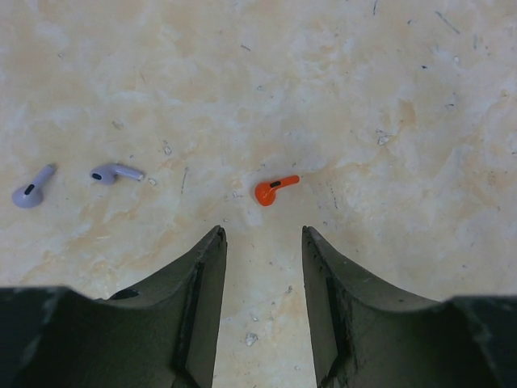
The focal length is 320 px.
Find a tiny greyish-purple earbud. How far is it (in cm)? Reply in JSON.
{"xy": [105, 174], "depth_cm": 20.5}
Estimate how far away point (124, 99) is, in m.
0.220
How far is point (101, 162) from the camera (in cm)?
21.8
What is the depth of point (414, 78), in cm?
23.2
